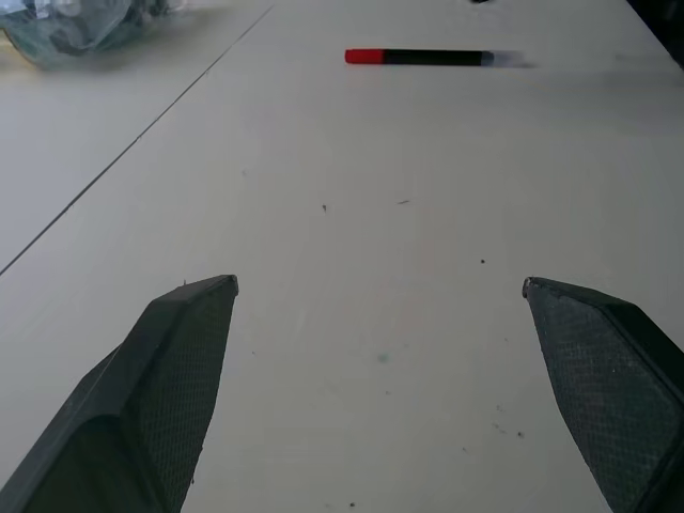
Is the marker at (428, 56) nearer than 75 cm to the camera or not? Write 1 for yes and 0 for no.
1
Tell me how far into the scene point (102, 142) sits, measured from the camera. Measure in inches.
Close to 11.1 in.
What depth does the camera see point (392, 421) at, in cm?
14.1 cm or so.
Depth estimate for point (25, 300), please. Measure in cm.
Roughly 19.0 cm.
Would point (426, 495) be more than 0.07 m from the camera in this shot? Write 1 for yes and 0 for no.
1
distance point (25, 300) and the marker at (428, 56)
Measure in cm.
Roughly 31.3 cm.
